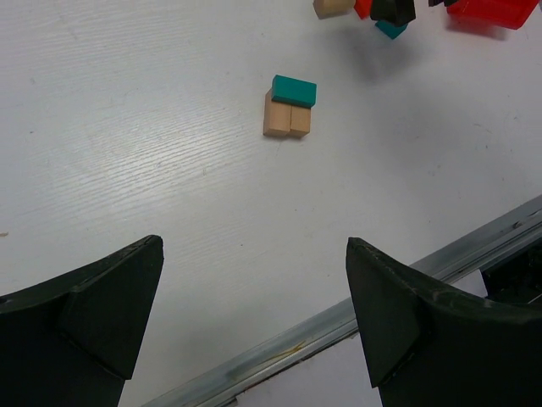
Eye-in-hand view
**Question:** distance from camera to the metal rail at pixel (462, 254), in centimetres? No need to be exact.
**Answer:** 47cm

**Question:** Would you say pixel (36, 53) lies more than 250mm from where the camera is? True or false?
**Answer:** true

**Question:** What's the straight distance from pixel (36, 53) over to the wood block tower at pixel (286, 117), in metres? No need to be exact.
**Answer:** 0.26m

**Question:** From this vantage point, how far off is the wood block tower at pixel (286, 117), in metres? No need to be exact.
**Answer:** 0.38m

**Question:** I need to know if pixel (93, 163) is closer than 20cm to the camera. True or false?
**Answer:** false

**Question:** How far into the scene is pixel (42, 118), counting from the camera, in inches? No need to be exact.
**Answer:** 13in

